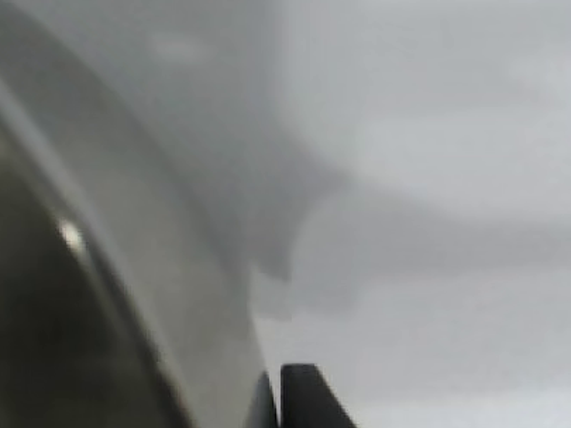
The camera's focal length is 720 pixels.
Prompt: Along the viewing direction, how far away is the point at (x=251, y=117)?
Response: 6.8 inches

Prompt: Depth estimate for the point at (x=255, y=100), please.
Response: 6.8 inches

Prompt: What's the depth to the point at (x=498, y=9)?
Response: 6.1 inches

